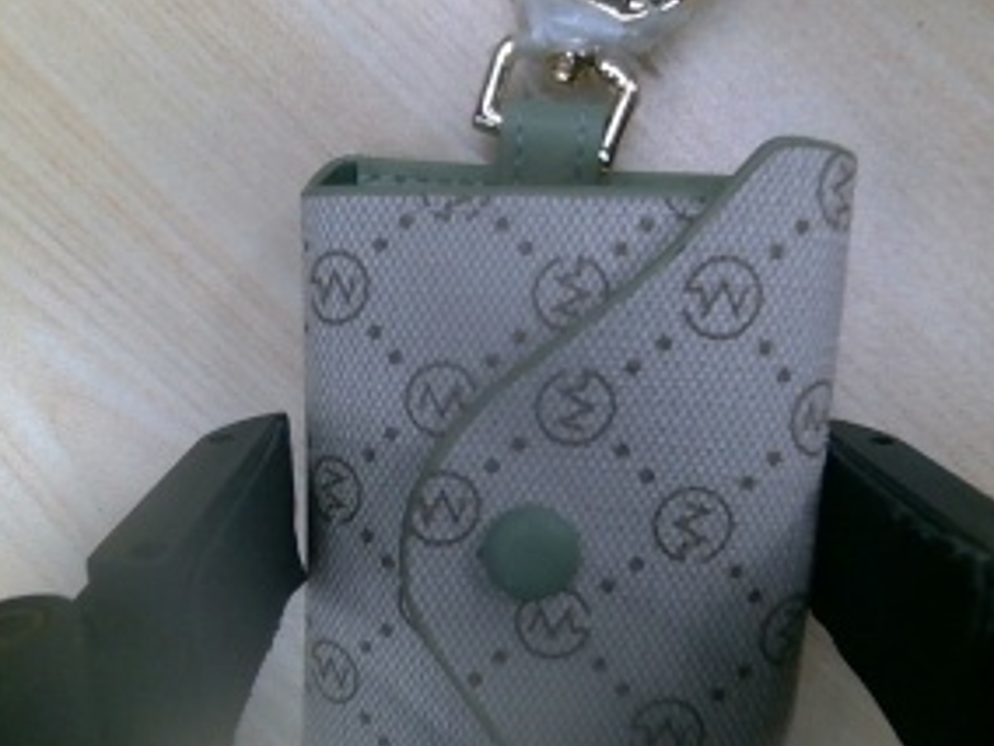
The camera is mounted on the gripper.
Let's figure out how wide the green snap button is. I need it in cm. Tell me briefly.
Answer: That'd be about 1.1 cm.
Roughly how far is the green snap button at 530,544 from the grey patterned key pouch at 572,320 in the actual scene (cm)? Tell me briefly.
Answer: About 2.5 cm.
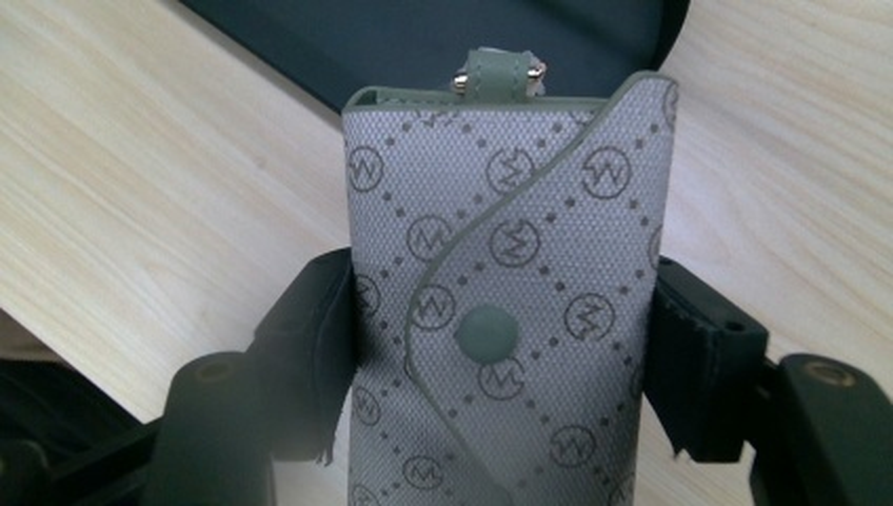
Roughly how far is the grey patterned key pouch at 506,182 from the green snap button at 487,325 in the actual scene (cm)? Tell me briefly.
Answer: About 2.4 cm.
